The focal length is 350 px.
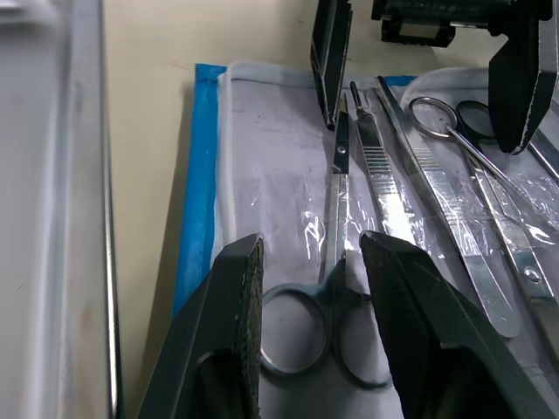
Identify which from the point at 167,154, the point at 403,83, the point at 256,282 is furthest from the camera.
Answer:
the point at 403,83

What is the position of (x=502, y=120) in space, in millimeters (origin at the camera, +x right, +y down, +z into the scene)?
(91, -37, 139)

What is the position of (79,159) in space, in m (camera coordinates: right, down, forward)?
(-0.074, -0.018, 0.124)

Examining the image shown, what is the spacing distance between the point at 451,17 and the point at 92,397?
0.663ft

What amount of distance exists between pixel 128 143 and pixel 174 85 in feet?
0.129

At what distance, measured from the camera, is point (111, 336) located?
0.092m

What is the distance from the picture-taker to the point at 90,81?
144 millimetres

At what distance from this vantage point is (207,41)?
17.8 cm

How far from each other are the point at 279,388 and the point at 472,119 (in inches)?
5.49

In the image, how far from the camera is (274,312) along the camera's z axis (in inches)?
3.94

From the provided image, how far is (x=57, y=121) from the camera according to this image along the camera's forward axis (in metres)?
0.131

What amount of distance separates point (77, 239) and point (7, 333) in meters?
0.031

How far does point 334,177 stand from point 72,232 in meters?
0.090

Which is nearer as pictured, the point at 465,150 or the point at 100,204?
the point at 100,204

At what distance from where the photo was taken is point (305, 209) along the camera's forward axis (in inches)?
4.66

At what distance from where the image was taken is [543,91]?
0.408 feet

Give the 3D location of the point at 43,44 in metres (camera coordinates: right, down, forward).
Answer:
(-0.112, -0.077, 0.158)

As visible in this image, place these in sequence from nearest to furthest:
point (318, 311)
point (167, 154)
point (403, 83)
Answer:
point (318, 311)
point (167, 154)
point (403, 83)

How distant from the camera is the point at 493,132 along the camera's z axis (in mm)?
148

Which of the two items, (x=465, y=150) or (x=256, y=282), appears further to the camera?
(x=465, y=150)

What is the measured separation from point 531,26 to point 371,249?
114 millimetres

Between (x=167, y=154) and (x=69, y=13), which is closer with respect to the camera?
(x=167, y=154)

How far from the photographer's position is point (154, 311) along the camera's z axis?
0.331 ft
